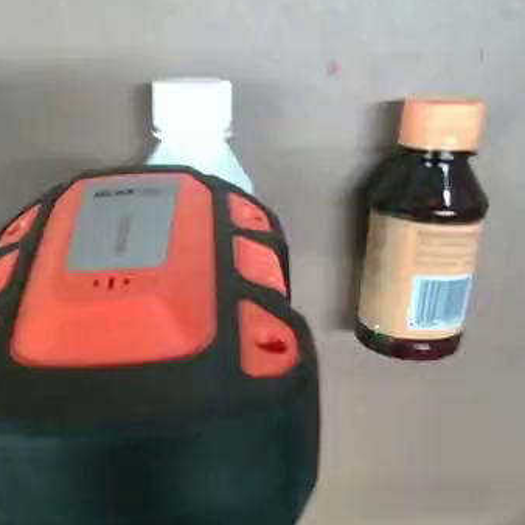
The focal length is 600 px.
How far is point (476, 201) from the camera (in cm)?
22.3
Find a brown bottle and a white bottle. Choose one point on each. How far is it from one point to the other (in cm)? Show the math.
Brown bottle: pixel (418, 233), depth ≈ 22.3 cm
White bottle: pixel (191, 117), depth ≈ 20.9 cm
Gap in the image plane ≈ 9.3 cm
Depth gap = 22.3 - 20.9 = 1.4 cm
Total distance = √(gap in the image plane² + depth gap²) = √(9.3² + 1.4²) = 9.4 cm
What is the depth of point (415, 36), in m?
0.228
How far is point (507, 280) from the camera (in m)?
0.276
